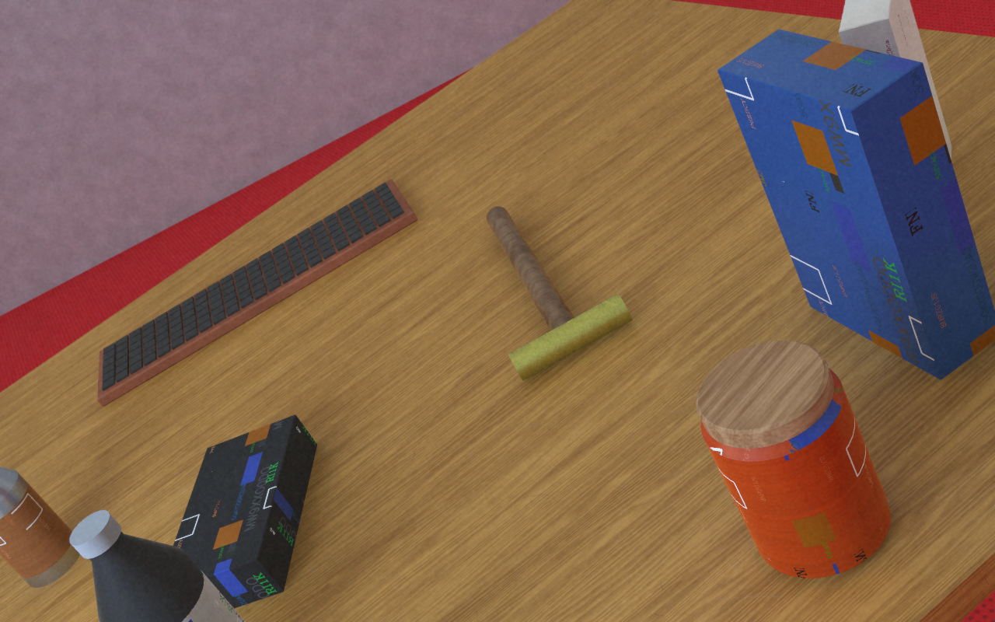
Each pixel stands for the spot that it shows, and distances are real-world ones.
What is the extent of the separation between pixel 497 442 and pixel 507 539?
0.119 metres

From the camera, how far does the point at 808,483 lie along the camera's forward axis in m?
0.660

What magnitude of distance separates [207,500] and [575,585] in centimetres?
38.2

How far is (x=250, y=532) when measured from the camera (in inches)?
37.41

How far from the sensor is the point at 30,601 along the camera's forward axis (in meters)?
1.101

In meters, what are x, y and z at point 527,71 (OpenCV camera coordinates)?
(0.042, -0.335, 1.615)

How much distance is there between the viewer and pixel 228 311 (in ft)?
4.538

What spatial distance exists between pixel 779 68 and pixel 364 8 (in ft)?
12.241

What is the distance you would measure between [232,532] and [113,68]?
3.688m

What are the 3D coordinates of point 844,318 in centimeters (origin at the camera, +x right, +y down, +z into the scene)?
(26.3, 0.6, 87.6)

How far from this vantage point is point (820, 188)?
78.2cm

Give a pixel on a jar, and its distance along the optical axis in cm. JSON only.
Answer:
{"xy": [794, 459], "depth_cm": 65.0}

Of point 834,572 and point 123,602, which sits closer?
point 834,572

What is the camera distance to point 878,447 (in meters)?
0.773

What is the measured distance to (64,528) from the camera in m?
1.121

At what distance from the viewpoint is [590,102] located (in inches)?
56.45

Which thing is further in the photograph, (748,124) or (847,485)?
(748,124)

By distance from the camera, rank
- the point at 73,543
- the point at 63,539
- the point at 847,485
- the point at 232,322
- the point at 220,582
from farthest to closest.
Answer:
the point at 232,322
the point at 63,539
the point at 220,582
the point at 73,543
the point at 847,485
